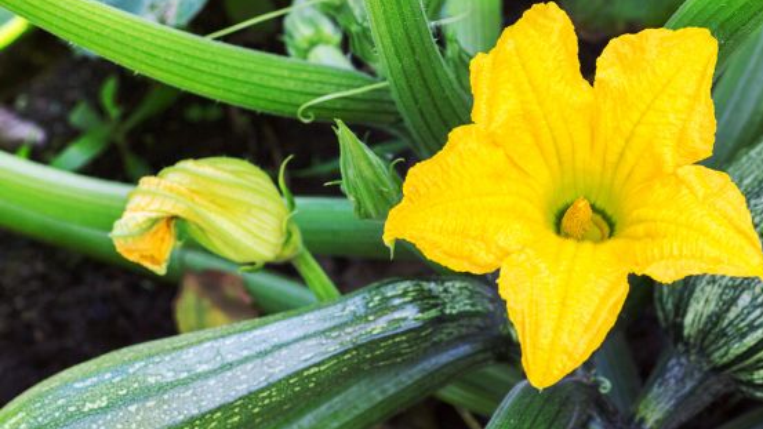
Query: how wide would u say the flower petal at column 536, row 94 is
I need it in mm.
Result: 41 millimetres
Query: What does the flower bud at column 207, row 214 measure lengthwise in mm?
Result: 67 millimetres
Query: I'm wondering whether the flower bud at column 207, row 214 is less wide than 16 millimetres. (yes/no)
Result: no
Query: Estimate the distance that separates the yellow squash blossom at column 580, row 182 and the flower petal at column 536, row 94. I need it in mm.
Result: 54 millimetres
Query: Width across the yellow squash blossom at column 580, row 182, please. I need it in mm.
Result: 111 millimetres
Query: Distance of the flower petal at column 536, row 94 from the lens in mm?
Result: 684 millimetres
